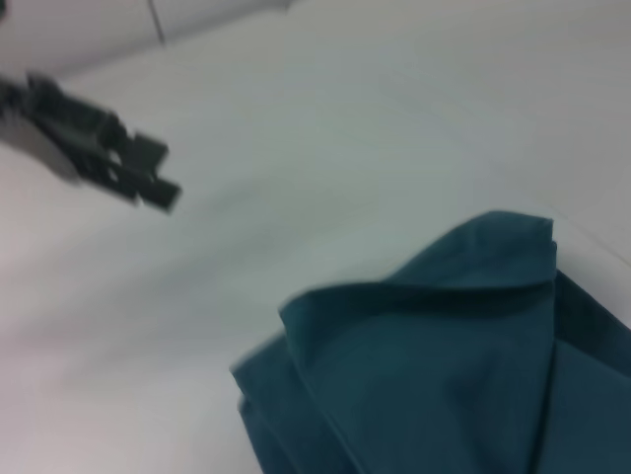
Relative to the camera, pixel (x=377, y=21) sits at a depth of 0.742 m.
Pixel (x=537, y=324) sits 0.387 m from the camera.
Pixel (x=217, y=144) is at a depth of 0.600 m.
Relative to pixel (x=209, y=177), pixel (x=214, y=95) is further back by 0.104 m.
The depth of pixel (x=526, y=144) is 0.537 m.
